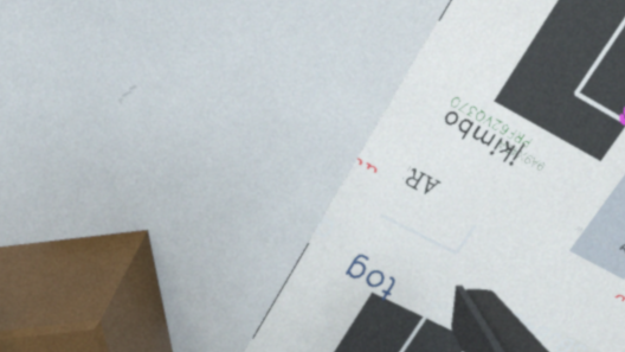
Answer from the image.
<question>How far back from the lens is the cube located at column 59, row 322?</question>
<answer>10.8 centimeters</answer>
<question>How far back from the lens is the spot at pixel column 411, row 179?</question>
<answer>15.0 centimeters</answer>
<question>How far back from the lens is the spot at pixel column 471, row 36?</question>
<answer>14.0 centimeters</answer>
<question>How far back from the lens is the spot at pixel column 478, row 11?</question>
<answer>13.9 centimeters</answer>
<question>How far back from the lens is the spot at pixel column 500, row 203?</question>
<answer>15.3 centimeters</answer>
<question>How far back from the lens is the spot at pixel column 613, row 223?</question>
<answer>15.6 centimeters</answer>
